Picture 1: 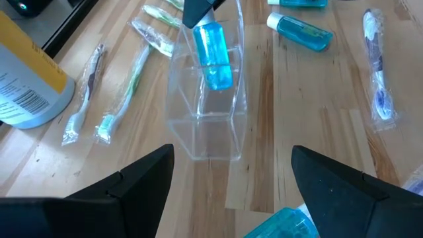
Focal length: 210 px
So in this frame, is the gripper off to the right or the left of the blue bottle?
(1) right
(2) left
(2) left

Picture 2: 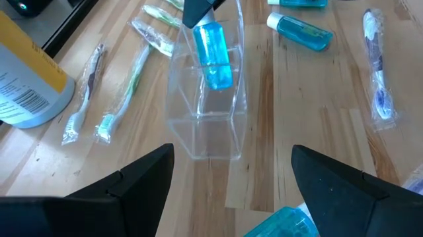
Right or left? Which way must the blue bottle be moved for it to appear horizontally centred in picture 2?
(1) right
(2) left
(2) left

